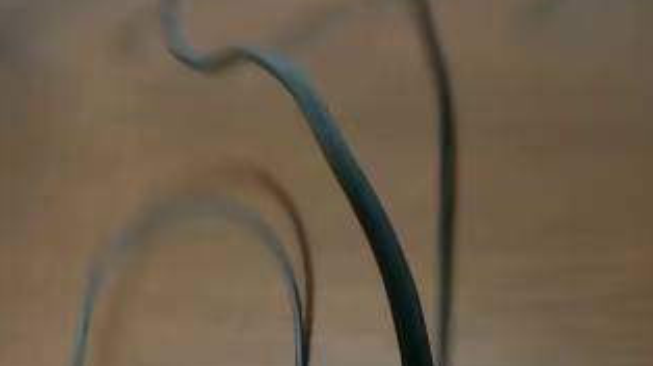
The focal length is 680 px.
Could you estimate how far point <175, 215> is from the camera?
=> 39.6 centimetres from the camera.
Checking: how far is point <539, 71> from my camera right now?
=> Looks like 34.0 centimetres.
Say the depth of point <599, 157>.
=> The depth is 32.0 centimetres.
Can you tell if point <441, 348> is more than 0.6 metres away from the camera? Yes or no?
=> no
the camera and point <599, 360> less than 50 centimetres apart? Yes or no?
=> yes
